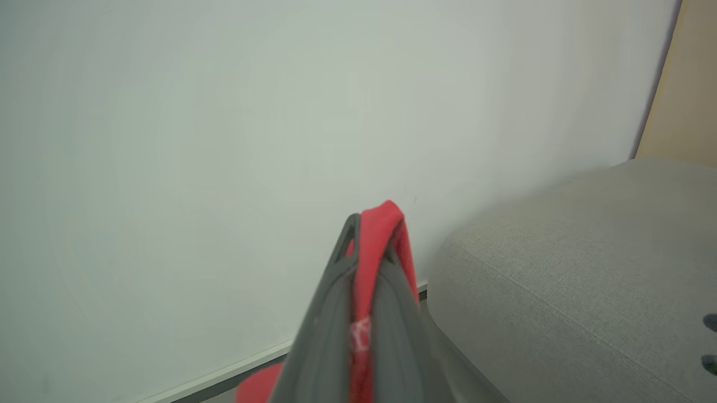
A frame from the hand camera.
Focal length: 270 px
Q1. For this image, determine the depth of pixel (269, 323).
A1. 609mm

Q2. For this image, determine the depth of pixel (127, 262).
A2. 430mm

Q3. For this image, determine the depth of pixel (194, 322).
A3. 521mm

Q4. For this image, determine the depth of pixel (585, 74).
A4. 782mm

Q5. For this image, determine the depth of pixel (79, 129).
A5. 347mm

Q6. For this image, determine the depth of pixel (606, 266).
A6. 462mm

